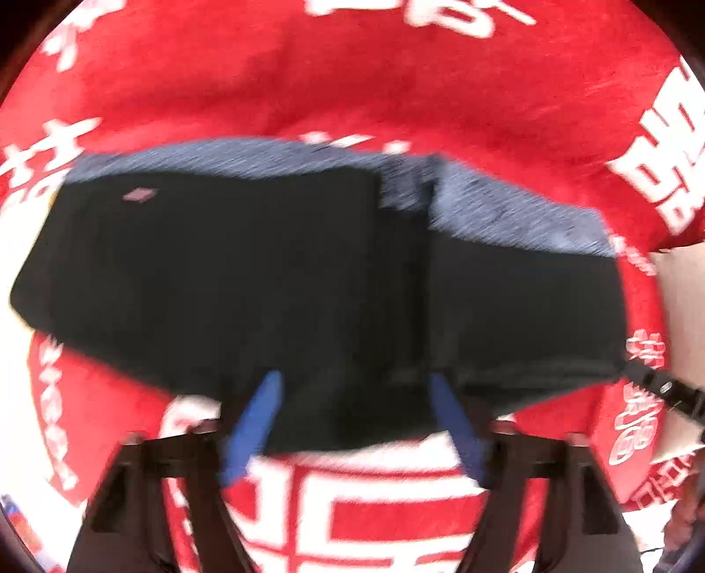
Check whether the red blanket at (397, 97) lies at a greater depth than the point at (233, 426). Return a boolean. true
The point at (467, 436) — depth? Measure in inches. 2.9 in
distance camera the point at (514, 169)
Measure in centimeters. 19.3 cm
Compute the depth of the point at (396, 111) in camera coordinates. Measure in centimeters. 17.0 cm
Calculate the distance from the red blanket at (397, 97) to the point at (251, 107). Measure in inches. 4.5 in
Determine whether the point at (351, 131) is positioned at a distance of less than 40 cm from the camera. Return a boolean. true
